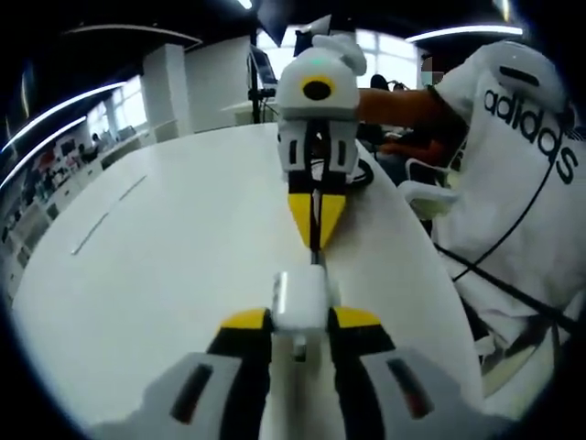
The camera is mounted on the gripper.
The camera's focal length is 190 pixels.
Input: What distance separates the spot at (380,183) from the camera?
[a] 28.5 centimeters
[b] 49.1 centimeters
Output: a
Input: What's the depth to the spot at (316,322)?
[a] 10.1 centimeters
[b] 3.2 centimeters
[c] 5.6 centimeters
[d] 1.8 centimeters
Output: a
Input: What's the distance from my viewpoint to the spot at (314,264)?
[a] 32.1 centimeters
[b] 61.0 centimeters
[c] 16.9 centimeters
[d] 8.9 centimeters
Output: c
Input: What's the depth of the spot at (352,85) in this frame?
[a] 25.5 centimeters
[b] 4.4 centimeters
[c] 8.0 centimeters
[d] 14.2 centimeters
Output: d
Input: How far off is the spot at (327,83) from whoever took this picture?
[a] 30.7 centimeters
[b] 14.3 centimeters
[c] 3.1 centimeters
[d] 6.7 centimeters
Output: b
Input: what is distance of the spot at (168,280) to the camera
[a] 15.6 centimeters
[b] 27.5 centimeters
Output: a
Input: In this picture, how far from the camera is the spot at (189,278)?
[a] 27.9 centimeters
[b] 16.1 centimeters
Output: b
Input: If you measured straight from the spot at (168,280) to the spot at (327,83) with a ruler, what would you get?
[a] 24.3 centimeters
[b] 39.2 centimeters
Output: a
